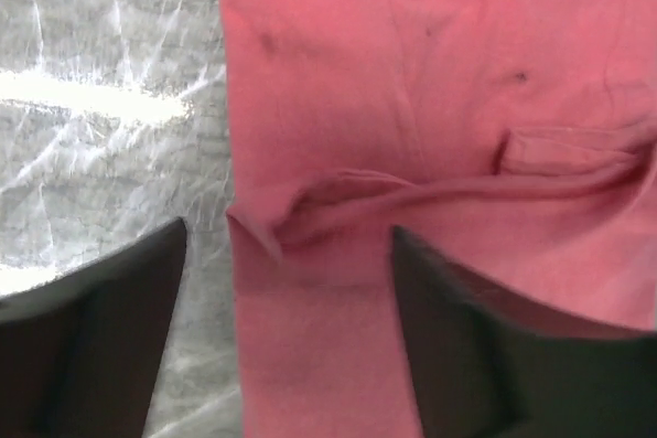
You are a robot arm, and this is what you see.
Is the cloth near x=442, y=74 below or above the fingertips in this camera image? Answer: above
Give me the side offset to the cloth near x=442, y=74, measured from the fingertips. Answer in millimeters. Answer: 73 millimeters to the right
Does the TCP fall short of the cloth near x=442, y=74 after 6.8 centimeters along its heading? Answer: yes
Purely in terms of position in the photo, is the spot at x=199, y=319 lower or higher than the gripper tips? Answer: lower
